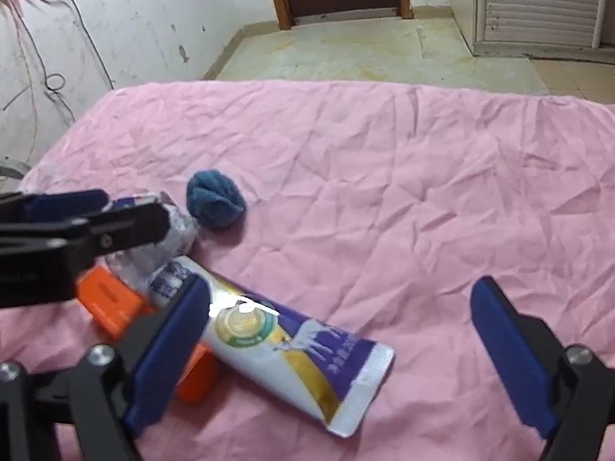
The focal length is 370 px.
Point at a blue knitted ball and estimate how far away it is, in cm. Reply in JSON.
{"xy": [216, 202], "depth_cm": 19.0}
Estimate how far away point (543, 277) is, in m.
0.150
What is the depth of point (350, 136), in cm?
23.9
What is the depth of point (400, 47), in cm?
192.7
